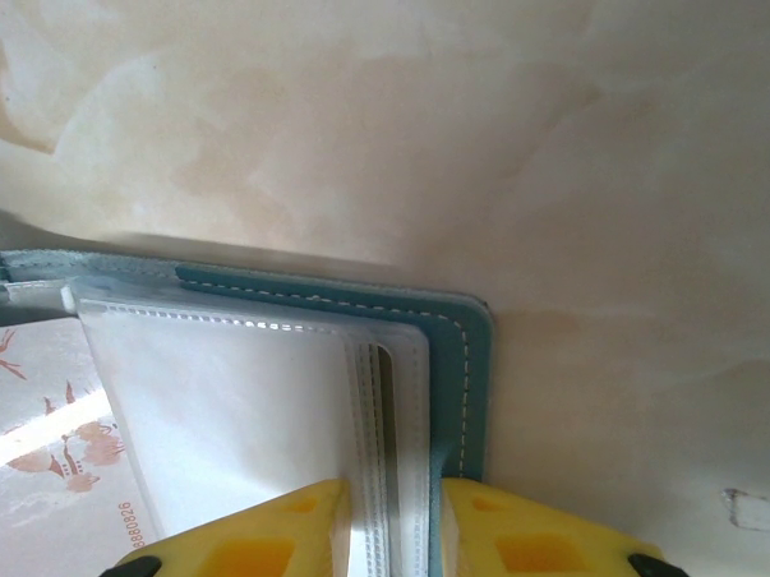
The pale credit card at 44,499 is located 9cm from the end effector's fingertips.
